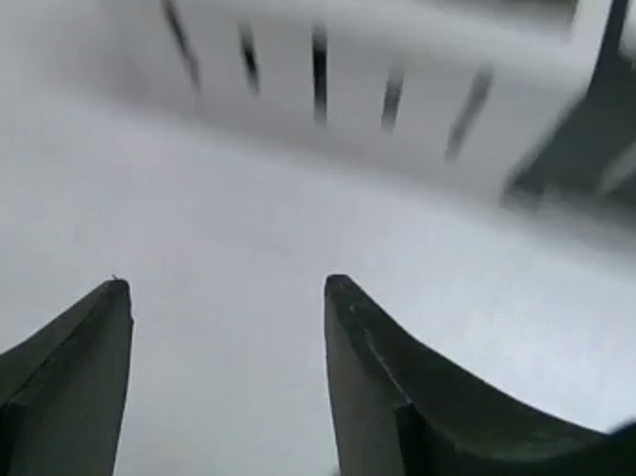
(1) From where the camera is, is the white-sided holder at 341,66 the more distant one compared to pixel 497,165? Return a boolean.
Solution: False
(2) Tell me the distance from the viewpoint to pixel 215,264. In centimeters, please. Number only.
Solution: 36.3
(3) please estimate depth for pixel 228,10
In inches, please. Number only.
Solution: 10.1
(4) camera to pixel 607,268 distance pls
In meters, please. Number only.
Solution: 0.357
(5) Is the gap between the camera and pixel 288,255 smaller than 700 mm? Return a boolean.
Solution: True
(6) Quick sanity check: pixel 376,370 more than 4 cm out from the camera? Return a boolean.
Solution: True
